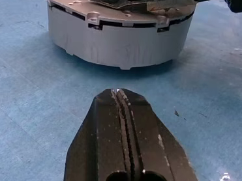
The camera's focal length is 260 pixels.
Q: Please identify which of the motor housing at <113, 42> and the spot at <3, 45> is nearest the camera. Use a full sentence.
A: Of the motor housing at <113, 42> and the spot at <3, 45>, nearest the camera position is the motor housing at <113, 42>.
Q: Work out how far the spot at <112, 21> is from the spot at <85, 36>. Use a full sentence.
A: In the real scene, the spot at <112, 21> and the spot at <85, 36> are separated by 1.9 cm, point to point.
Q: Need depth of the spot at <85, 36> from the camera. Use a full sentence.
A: The distance from the camera to the spot at <85, 36> is 14.3 cm.
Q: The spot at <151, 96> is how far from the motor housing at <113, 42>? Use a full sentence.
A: The direct distance between the motor housing at <113, 42> and the spot at <151, 96> works out to 3.8 cm.
